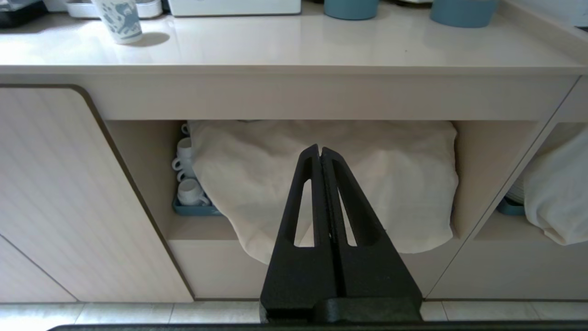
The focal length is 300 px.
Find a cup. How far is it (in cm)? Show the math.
Location: (119, 15)
Edge pixels: (104, 23), (137, 16)
Span in the image = √((137 − 104)² + (23 − 16)²) = 34 px
True span ≈ 5.5 cm
Depth = focal length × true span ÷ span in the image = 300 × 5.5 ÷ 34 = 48.5 cm
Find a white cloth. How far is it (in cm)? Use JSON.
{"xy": [398, 155], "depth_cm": 74.4}
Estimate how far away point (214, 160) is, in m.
0.78
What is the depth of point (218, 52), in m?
0.49
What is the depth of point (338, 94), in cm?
49.9
